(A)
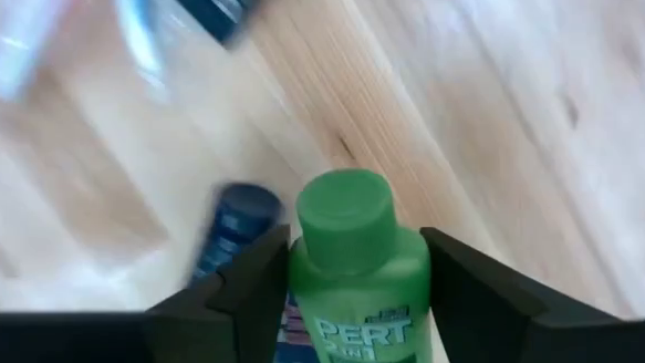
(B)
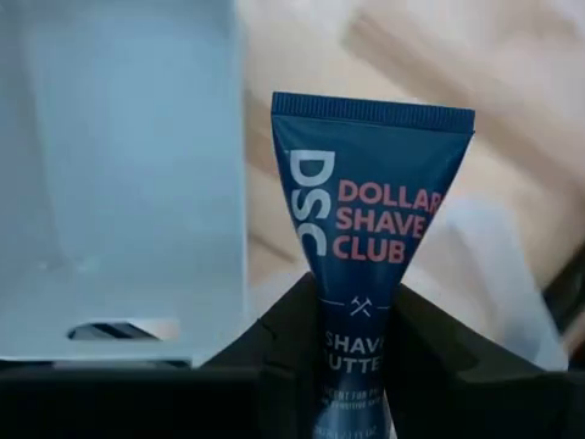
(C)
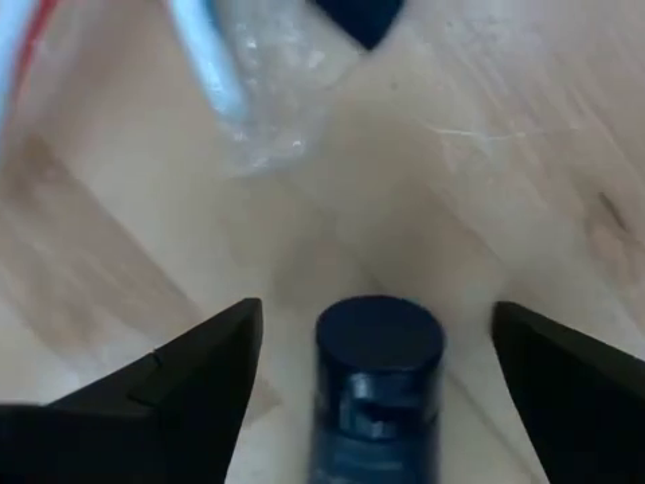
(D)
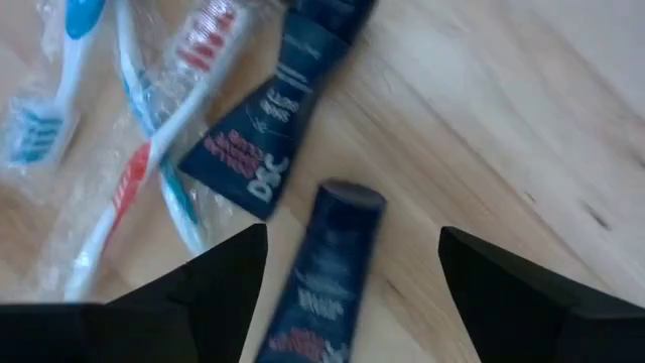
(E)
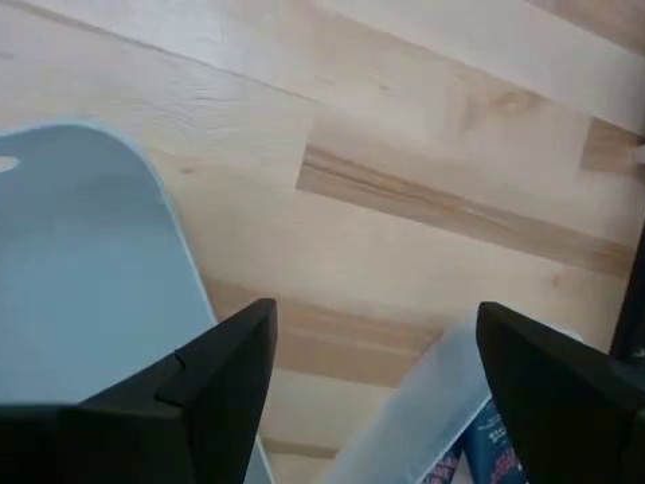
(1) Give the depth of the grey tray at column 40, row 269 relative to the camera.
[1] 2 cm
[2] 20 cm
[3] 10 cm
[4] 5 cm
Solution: 2
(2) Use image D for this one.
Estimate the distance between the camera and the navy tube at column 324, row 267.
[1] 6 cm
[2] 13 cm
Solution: 2
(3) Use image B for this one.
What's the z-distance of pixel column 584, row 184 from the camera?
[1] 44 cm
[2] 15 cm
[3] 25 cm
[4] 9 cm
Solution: 3
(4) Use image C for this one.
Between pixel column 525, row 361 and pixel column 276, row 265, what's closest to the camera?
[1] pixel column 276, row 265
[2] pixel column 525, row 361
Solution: 2
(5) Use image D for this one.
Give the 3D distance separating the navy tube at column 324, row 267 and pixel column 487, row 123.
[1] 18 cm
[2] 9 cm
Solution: 2
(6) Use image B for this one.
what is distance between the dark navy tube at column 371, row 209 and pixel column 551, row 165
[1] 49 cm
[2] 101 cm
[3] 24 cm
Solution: 3
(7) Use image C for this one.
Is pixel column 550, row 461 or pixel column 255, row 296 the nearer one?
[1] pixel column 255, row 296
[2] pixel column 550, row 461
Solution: 2
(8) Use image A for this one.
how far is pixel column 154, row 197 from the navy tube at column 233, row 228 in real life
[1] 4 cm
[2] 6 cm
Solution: 2
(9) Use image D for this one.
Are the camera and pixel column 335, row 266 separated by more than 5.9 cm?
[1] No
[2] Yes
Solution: 2
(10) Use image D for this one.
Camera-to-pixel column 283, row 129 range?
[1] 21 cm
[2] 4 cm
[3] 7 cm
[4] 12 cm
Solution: 4
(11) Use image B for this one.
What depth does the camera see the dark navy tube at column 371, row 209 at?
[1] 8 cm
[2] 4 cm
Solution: 1
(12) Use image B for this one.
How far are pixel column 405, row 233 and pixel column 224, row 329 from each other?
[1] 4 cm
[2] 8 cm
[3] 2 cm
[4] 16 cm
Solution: 4
